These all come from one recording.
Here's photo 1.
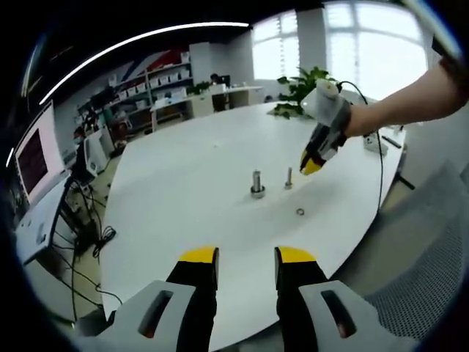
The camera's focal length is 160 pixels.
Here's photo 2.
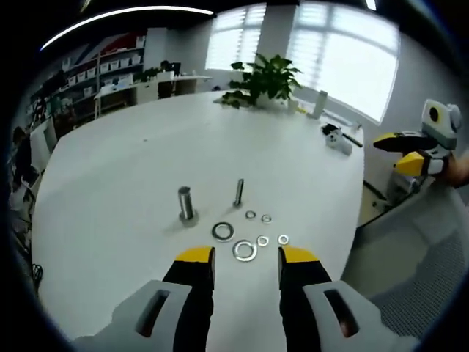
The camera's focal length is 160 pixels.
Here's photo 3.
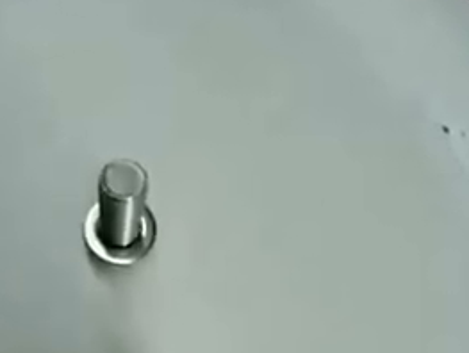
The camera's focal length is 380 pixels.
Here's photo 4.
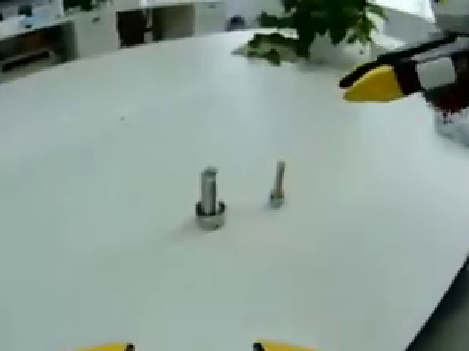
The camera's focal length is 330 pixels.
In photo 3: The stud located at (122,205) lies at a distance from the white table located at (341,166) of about 6.9 inches.
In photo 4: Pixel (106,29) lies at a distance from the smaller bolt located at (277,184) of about 114.6 inches.
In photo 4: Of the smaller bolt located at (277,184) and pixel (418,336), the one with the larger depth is the smaller bolt located at (277,184).
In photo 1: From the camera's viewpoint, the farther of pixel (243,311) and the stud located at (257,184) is the stud located at (257,184).
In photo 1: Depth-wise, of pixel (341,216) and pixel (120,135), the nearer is pixel (341,216).
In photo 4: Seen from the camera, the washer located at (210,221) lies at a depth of 14.2 inches.
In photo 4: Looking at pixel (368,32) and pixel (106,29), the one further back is pixel (106,29).
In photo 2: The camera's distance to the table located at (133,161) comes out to 12.7 inches.
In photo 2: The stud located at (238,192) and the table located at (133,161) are 11.6 inches apart.
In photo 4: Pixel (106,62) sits 37.9 inches from the camera.
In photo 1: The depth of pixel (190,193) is 16.1 inches.
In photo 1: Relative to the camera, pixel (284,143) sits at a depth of 23.9 inches.
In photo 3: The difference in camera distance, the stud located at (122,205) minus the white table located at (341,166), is -5.0 inches.
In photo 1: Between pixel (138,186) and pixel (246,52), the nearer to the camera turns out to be pixel (138,186).
